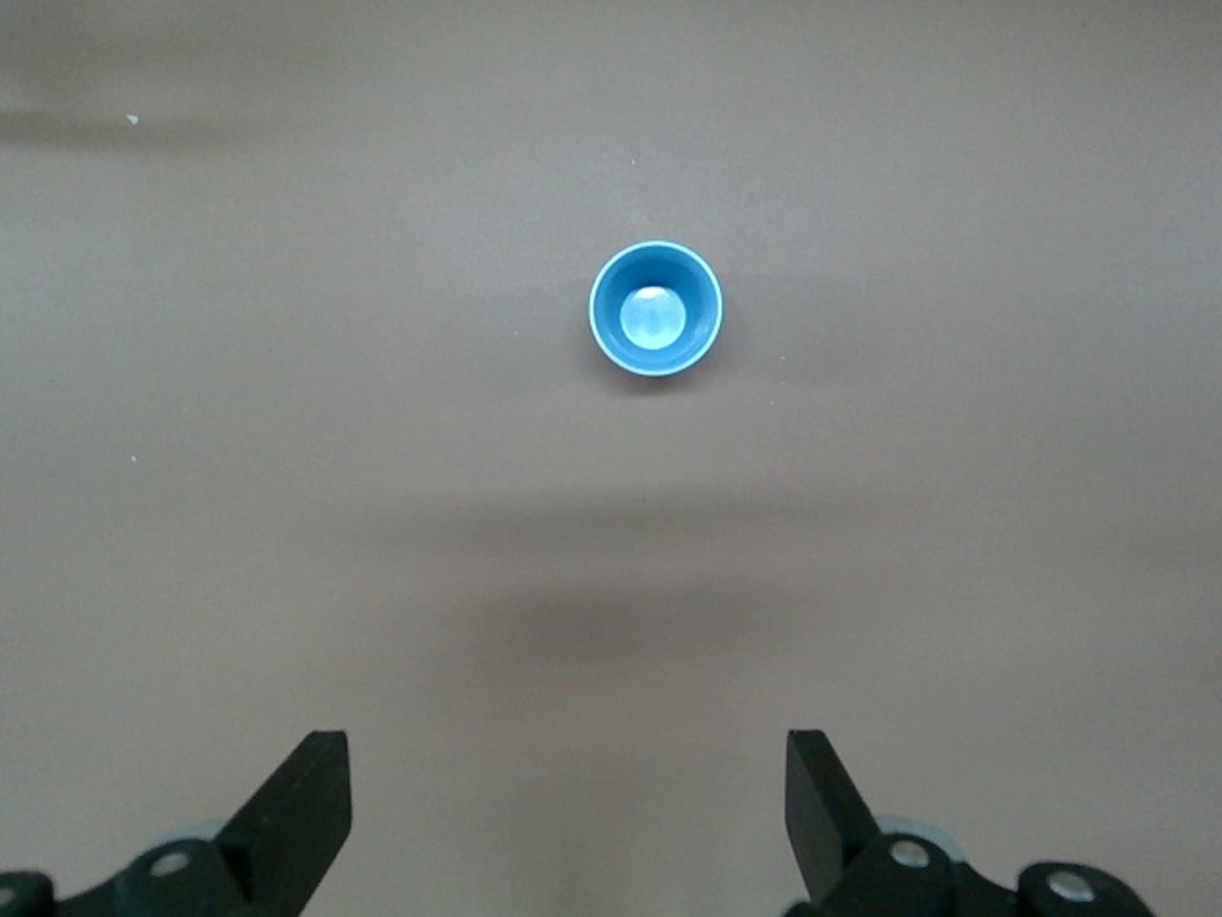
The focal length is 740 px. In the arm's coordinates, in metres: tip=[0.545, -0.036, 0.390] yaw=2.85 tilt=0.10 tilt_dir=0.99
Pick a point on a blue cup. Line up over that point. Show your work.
Blue cup: at (657, 316)
Where the gripper would land: (618, 449)
Offset right in the picture ≈ 0.031 m
Offset up in the picture ≈ 0.099 m
Picture right, in the arm's axes = (cos(yaw), sin(yaw)) = (cos(2.85), sin(2.85)) = (-0.958, 0.287)
Picture up, in the arm's axes = (-sin(yaw), cos(yaw)) = (-0.287, -0.958)
Move = offset right · picture right + offset up · picture up = 0.031 · (-0.958, 0.287) + 0.099 · (-0.287, -0.958) = (-0.058, -0.086) m
New position = tip + move = (0.545, -0.036) + (-0.058, -0.086) = (0.487, -0.122) m
Length of the move = √((-0.058)² + (-0.086)²) = 0.104 m
Lined up before moving (within 0.02 m)? 0.104 ≥ 0.02, so no
